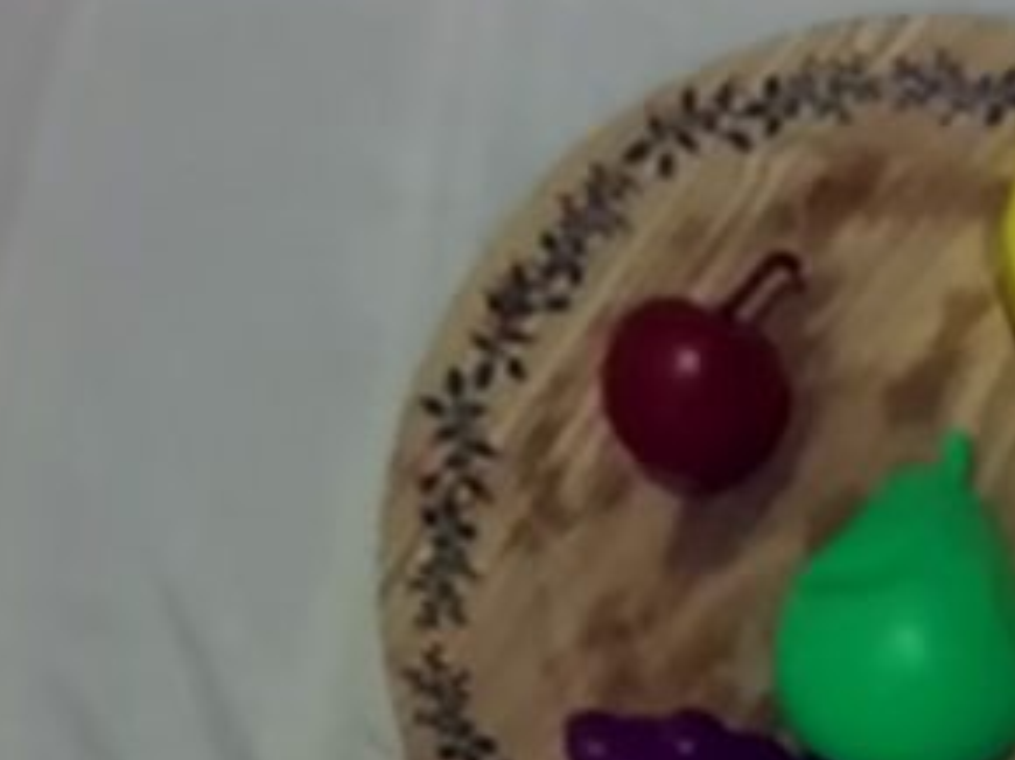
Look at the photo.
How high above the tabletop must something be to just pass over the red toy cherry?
about 5.0cm
